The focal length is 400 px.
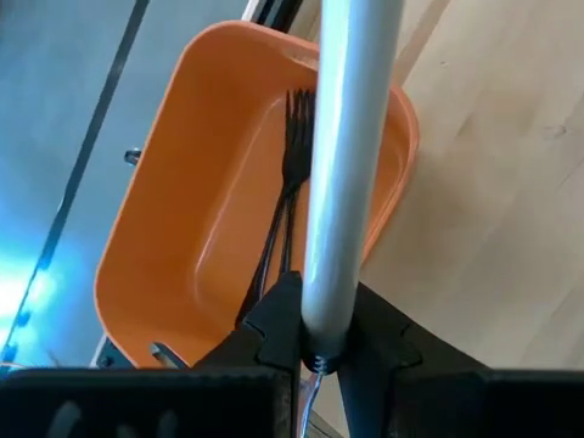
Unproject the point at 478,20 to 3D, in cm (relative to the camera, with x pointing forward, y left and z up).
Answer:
(22.5, -10.6, 11.3)

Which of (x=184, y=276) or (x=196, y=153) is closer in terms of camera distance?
(x=196, y=153)

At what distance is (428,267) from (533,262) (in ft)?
0.175

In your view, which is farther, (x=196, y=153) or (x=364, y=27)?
(x=196, y=153)

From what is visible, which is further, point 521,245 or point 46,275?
point 46,275

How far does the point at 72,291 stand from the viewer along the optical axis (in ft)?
5.658

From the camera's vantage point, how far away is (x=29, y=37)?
1913 mm

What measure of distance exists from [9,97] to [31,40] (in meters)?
0.317

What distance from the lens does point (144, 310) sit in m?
0.261

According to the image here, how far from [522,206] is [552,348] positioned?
0.076 metres

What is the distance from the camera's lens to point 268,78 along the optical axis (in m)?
0.250

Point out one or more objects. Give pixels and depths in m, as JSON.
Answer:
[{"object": "white-handled fork", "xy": [342, 158], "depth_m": 0.063}, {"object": "orange bin", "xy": [245, 194], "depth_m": 0.287}]

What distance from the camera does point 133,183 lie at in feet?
0.771

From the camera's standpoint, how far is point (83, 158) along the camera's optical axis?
5.600 feet

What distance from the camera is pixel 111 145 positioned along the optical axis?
1626 mm

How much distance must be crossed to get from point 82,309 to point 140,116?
877 millimetres

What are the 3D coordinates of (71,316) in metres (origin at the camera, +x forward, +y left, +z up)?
(1.726, 0.989, -0.438)

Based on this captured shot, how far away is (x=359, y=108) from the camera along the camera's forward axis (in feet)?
0.195
